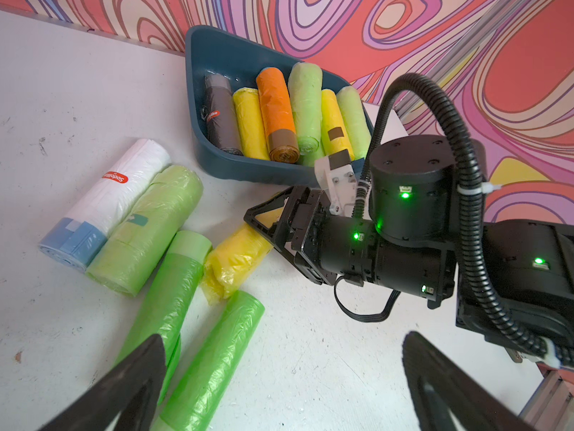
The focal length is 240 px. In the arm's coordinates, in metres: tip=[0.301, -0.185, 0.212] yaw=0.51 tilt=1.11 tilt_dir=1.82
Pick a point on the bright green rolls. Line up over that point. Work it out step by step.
Bright green rolls: at (174, 295)
Spot straight below the gripper: (196, 365)
Error right in the picture ≈ -0.032 m
Error up in the picture ≈ 0.052 m
Picture right, in the arm's axes = (cos(yaw), sin(yaw)) = (cos(0.51), sin(0.51)) = (0.873, 0.488)
Picture up, in the arm's axes = (-sin(yaw), cos(yaw)) = (-0.488, 0.873)
Move = error right * picture right + error up * picture up = -0.032 * (0.873, 0.488) + 0.052 * (-0.488, 0.873) = (-0.053, 0.030) m
Target = tip + move = (0.301, -0.185) + (-0.053, 0.030) = (0.248, -0.155) m
Distance to move = sqrt((-0.053)^2 + 0.030^2) = 0.061 m
Lined up to begin with (within 0.02 m)? 0.061 >= 0.02, so no
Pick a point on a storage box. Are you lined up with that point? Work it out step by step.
Storage box: at (230, 168)
Spot straight below the gripper: (196, 365)
Error right in the picture ≈ 0.001 m
Error up in the picture ≈ 0.206 m
Picture right, in the arm's axes = (cos(yaw), sin(yaw)) = (cos(0.51), sin(0.51)) = (0.873, 0.488)
Picture up, in the arm's axes = (-sin(yaw), cos(yaw)) = (-0.488, 0.873)
Move = error right * picture right + error up * picture up = 0.001 * (0.873, 0.488) + 0.206 * (-0.488, 0.873) = (-0.100, 0.180) m
Target = tip + move = (0.301, -0.185) + (-0.100, 0.180) = (0.201, -0.005) m
Distance to move = sqrt((-0.100)^2 + 0.180^2) = 0.206 m
Lined up (within 0.02 m)? 0.206 >= 0.02, so no
